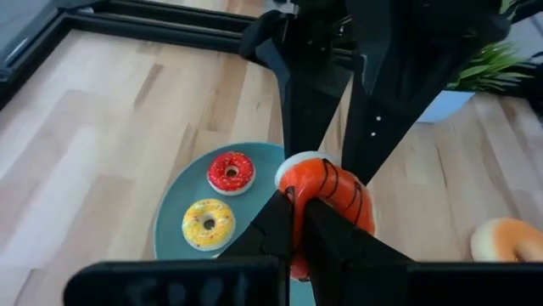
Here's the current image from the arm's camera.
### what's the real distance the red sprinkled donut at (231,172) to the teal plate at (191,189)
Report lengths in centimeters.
Estimated: 4.5 centimeters.

